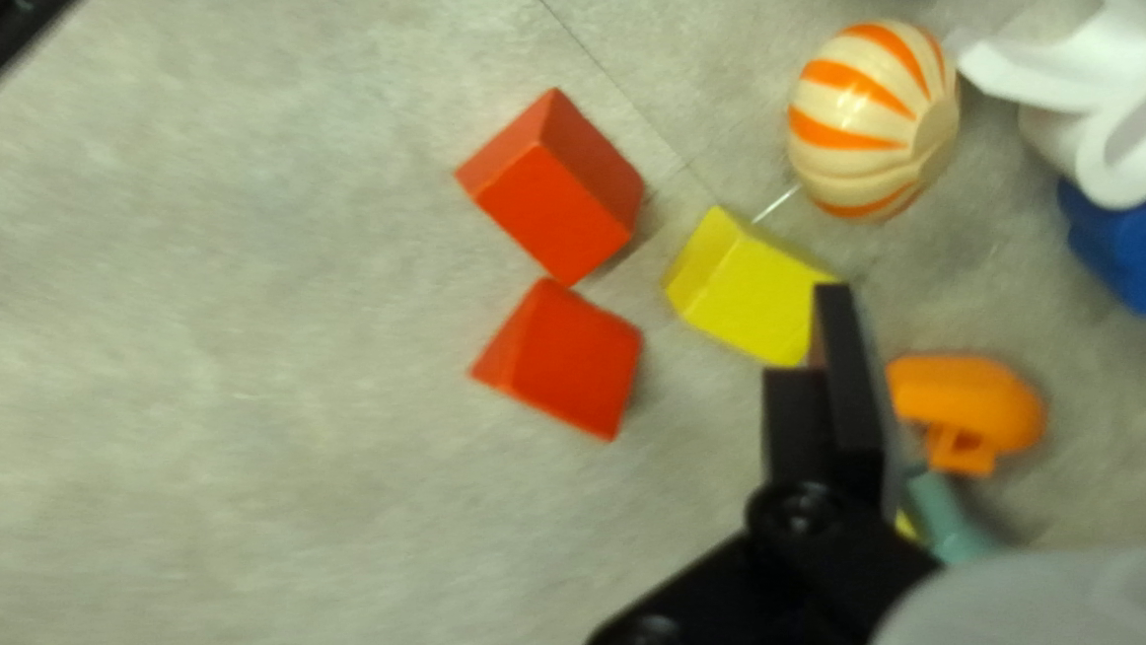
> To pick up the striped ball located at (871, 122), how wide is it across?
The striped ball located at (871, 122): about 4.7 cm.
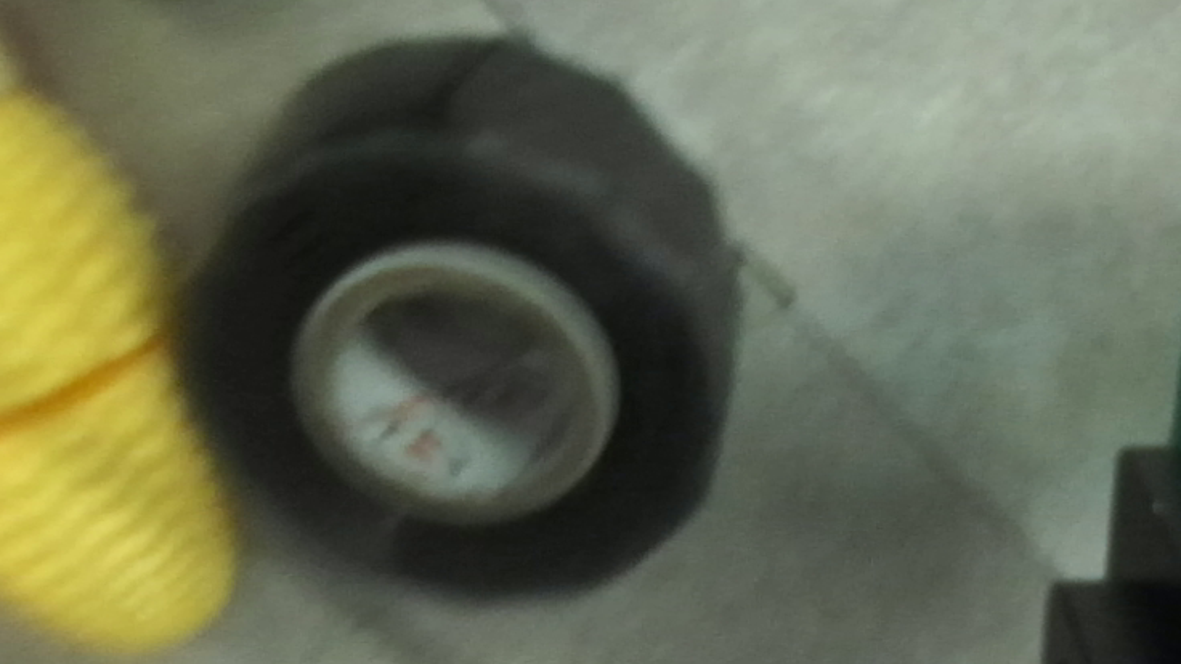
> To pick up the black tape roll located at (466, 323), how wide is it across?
The black tape roll located at (466, 323): about 5.1 cm.
